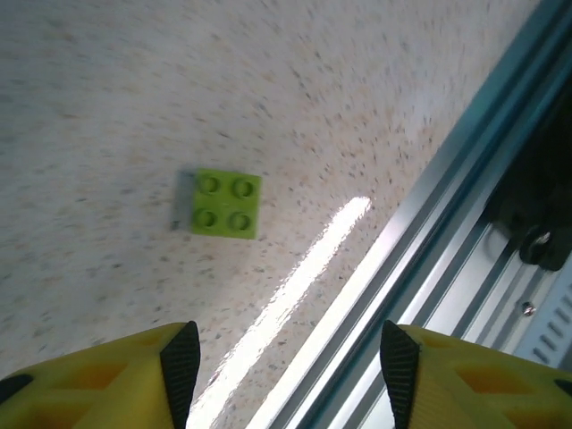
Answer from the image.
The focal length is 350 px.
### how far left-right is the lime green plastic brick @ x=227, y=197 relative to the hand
3 centimeters to the left

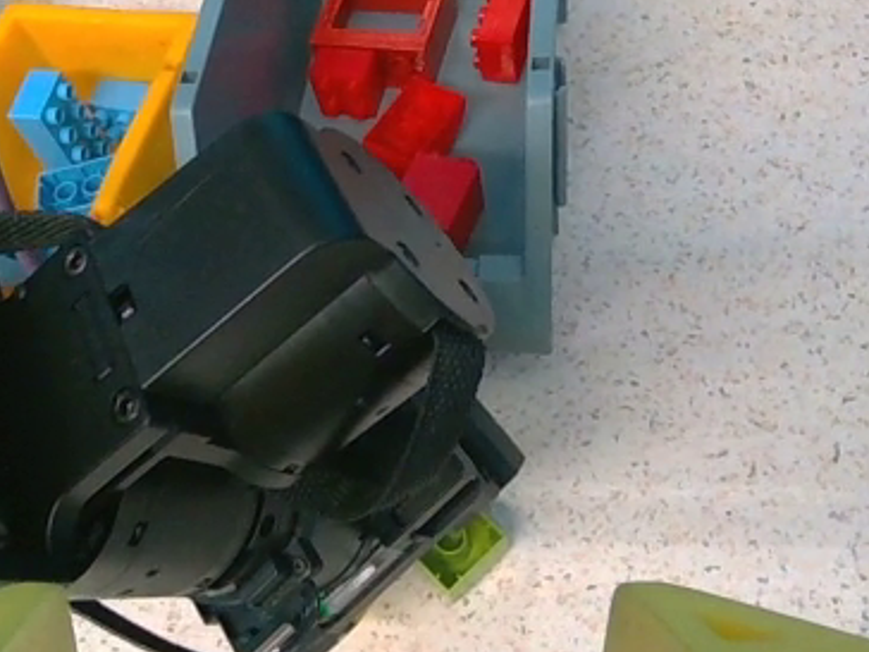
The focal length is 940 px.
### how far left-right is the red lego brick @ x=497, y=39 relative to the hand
8 centimeters to the right

